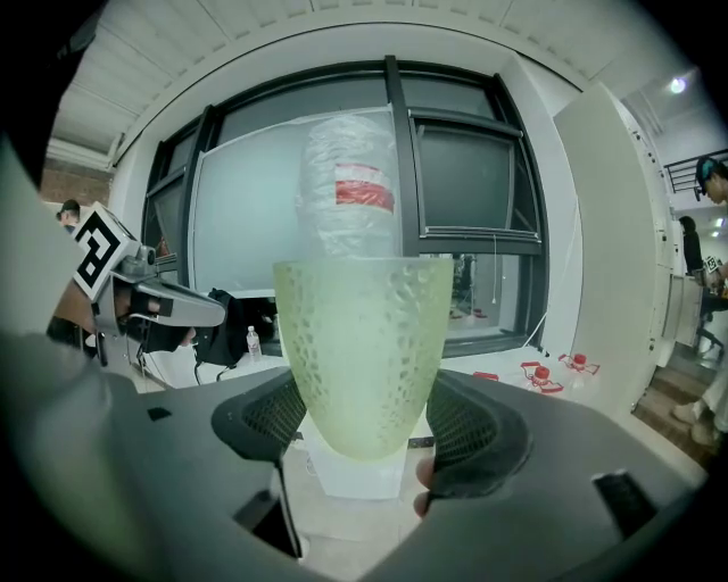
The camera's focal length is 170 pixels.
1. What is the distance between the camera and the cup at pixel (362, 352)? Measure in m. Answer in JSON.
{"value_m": 0.056}
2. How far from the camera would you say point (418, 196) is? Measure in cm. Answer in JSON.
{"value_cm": 87.2}
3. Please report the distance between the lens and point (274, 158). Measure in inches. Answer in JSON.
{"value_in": 38.6}
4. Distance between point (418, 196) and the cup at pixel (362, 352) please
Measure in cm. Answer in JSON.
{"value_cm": 101.4}
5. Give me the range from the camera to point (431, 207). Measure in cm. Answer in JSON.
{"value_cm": 97.9}
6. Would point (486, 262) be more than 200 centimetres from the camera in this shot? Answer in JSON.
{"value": false}
